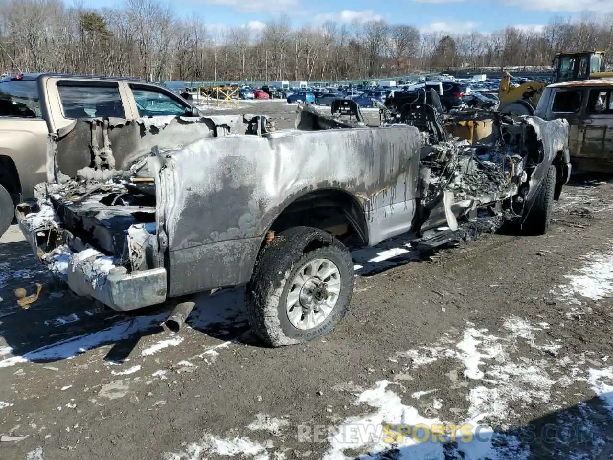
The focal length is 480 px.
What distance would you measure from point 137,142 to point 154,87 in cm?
153

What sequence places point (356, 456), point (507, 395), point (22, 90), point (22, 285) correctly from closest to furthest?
point (356, 456) < point (507, 395) < point (22, 285) < point (22, 90)

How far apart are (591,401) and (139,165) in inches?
171

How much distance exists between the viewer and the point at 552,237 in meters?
6.13

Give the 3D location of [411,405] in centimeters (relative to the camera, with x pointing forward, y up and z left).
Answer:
(282, -102, -62)

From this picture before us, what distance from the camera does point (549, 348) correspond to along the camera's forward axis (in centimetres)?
346

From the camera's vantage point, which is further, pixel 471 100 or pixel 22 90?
pixel 471 100

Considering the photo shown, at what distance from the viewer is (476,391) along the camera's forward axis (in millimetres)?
2953

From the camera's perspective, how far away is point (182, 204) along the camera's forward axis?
8.98 ft

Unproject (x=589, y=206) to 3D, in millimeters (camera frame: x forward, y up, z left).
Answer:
(7820, 377, -4593)

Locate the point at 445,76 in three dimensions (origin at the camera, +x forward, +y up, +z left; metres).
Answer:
(59.19, 18.78, -17.01)

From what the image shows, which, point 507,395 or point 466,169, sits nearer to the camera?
point 507,395

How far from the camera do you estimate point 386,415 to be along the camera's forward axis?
274cm

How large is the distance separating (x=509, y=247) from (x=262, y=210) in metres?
3.84

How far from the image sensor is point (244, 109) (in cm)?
3266

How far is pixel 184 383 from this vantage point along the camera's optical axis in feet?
9.96

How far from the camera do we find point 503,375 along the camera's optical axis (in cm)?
312

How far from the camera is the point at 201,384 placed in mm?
3023

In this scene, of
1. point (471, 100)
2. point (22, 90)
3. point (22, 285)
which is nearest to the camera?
point (22, 285)

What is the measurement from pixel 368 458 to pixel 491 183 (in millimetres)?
3599

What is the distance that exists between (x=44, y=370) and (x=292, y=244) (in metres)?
1.84

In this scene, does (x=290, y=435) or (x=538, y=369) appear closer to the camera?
(x=290, y=435)

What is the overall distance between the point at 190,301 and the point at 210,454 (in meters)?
1.00
